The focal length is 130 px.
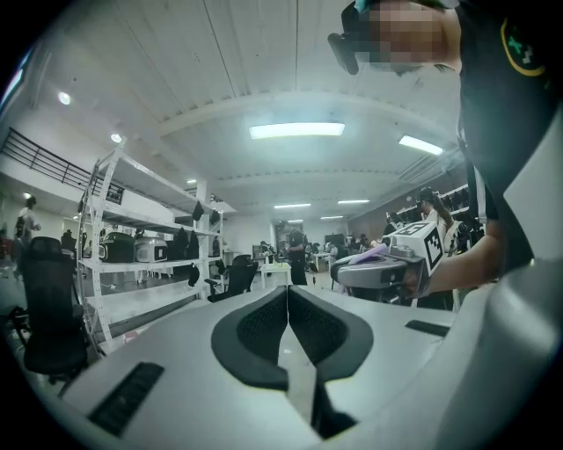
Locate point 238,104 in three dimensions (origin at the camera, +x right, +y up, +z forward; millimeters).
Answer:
(-481, 1356, 1167)

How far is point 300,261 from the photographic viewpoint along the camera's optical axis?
8.419 ft

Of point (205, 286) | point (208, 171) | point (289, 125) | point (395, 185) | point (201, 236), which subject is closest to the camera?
point (289, 125)

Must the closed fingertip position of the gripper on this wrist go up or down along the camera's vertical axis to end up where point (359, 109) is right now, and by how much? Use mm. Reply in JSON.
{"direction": "up", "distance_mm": 1615}

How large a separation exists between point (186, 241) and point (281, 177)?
2.48 m

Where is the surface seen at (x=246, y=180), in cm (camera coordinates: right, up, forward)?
(-85.6, 106.4, 315.5)

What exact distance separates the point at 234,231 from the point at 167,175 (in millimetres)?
3523

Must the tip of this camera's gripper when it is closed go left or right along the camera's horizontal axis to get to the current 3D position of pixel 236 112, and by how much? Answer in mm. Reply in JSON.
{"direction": "left", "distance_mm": 539}

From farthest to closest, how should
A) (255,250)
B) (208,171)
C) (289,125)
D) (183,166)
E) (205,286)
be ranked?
(255,250), (208,171), (183,166), (205,286), (289,125)

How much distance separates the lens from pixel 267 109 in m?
1.42

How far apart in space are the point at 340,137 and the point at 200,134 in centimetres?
231.5

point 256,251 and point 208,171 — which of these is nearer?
point 208,171

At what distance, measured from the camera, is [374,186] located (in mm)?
3843

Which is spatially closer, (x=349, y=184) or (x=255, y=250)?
(x=349, y=184)

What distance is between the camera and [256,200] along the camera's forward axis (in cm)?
471.7

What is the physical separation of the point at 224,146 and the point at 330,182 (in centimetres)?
284.0

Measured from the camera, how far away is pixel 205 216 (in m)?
2.58

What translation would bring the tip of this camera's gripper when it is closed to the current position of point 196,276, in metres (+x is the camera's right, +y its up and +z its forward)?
(-1.060, -0.610, 1.315)

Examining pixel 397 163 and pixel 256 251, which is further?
pixel 256 251

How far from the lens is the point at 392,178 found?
3114 mm

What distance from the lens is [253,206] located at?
5162 mm

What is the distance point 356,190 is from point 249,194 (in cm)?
363.4

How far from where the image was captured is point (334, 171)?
3.09m

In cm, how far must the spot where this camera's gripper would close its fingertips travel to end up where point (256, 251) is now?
550.5

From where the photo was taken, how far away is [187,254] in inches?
62.51

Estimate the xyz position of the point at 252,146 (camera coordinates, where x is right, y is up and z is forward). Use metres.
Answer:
(-0.516, 1.363, 2.126)

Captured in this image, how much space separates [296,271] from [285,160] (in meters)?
2.28
